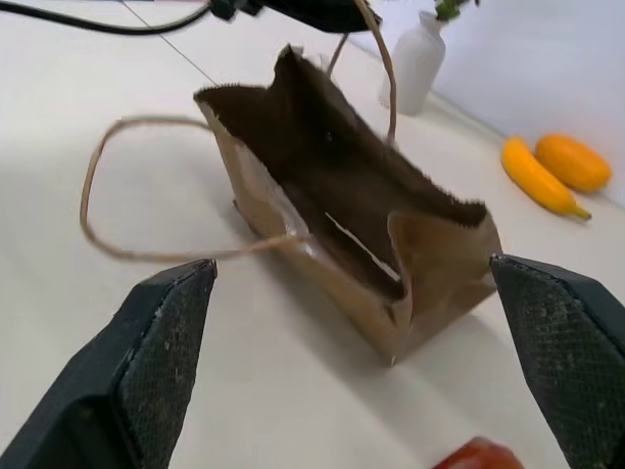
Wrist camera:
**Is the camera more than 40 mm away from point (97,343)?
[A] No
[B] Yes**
B

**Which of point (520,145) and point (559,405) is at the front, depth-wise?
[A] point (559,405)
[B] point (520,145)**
A

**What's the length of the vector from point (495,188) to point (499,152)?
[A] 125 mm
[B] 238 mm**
A

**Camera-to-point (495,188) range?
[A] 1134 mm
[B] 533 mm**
B

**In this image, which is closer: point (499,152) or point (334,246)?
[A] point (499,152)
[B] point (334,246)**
B

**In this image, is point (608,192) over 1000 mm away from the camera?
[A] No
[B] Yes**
A

